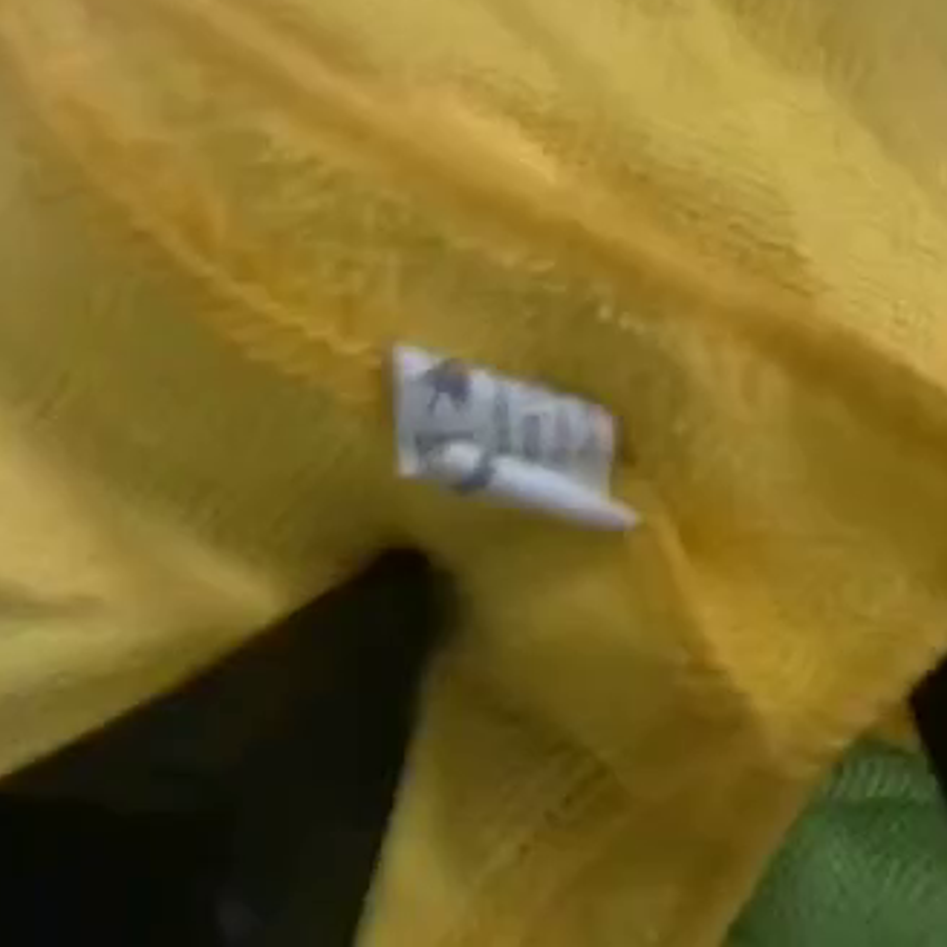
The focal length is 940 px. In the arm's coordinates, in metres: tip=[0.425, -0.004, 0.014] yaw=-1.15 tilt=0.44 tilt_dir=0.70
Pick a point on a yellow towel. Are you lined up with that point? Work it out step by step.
Yellow towel: at (691, 157)
Spot straight below the gripper: (669, 591)
Gap right in the picture ≈ 0.002 m
Gap up in the picture ≈ 0.047 m
Picture right, in the arm's axes = (cos(yaw), sin(yaw)) = (cos(-1.15), sin(-1.15)) = (0.408, -0.913)
Picture up, in the arm's axes = (-sin(yaw), cos(yaw)) = (0.913, 0.408)
Move = gap right · picture right + gap up · picture up = 0.002 · (0.408, -0.913) + 0.047 · (0.913, 0.408) = (0.044, 0.017) m
New position = tip + move = (0.425, -0.004) + (0.044, 0.017) = (0.469, 0.013) m
Length of the move = √(0.044² + 0.017²) = 0.047 m
Lined up (within 0.02 m)? 0.047 ≥ 0.02, so no
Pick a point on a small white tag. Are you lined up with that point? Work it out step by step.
Small white tag: at (503, 440)
Spot straight below the gripper: (669, 591)
Gap right in the picture ≈ -0.016 m
Gap up in the picture ≈ 0.016 m
Picture right, in the arm's axes = (cos(yaw), sin(yaw)) = (cos(-1.15), sin(-1.15)) = (0.408, -0.913)
Picture up, in the arm's axes = (-sin(yaw), cos(yaw)) = (0.913, 0.408)
Move = gap right · picture right + gap up · picture up = -0.016 · (0.408, -0.913) + 0.016 · (0.913, 0.408) = (0.008, 0.021) m
New position = tip + move = (0.425, -0.004) + (0.008, 0.021) = (0.433, 0.017) m
Length of the move = √(0.008² + 0.021²) = 0.022 m
Lined up (within 0.02 m)? 0.022 ≥ 0.02, so no
